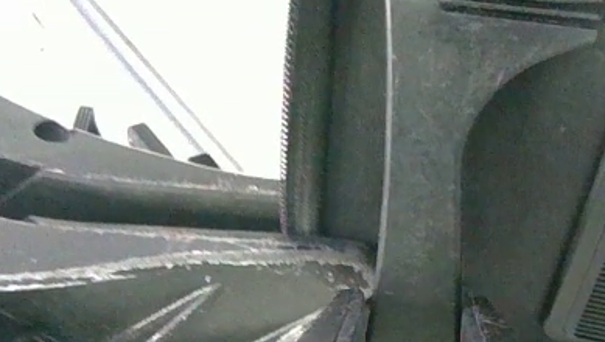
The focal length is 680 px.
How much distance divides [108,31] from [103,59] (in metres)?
0.03

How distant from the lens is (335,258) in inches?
5.76

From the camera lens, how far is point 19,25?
0.59m

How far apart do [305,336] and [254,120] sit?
211 mm

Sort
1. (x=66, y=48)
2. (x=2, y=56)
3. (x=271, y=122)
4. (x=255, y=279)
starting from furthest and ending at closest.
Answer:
(x=2, y=56), (x=66, y=48), (x=271, y=122), (x=255, y=279)

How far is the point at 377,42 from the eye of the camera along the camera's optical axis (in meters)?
0.12

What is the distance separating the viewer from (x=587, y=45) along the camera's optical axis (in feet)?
0.36

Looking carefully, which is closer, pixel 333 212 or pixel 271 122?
pixel 333 212

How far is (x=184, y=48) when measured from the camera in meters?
0.36

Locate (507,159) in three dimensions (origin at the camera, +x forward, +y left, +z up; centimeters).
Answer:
(13.3, -4.2, 0.3)

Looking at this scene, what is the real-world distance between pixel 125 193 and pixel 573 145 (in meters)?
0.10

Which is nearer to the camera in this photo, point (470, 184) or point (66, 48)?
point (470, 184)

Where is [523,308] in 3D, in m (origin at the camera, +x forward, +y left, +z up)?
(0.154, -0.052, -0.033)

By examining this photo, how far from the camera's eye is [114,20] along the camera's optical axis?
44.5 cm

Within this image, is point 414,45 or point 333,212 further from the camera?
point 333,212

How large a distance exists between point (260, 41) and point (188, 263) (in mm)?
156

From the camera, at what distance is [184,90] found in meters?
0.38

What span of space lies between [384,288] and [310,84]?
0.04 m

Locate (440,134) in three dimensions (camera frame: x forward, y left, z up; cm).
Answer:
(11.4, -2.4, 0.6)

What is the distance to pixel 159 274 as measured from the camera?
0.15 metres

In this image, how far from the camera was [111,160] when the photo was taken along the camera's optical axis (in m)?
0.17

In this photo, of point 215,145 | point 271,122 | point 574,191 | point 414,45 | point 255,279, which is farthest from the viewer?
point 215,145

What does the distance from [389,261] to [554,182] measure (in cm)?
3.9
